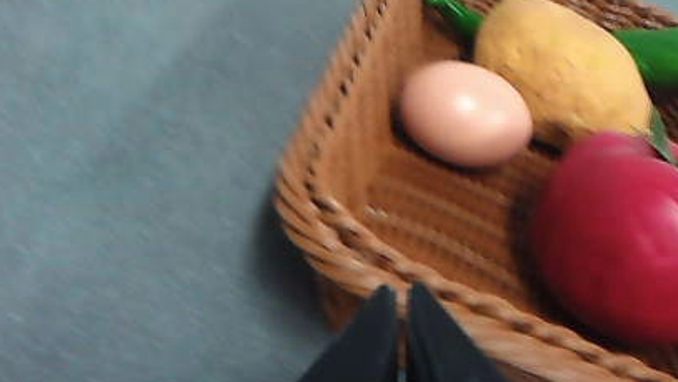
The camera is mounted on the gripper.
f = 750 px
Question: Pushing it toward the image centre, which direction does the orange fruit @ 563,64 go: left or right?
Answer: left

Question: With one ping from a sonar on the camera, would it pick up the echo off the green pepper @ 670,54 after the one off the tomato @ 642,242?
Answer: yes

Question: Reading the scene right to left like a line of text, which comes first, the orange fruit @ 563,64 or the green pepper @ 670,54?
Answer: the green pepper

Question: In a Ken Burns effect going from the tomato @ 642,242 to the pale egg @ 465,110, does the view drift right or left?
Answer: left

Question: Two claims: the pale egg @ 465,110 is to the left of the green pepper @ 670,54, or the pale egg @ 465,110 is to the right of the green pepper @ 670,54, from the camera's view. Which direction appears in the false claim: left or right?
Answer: right

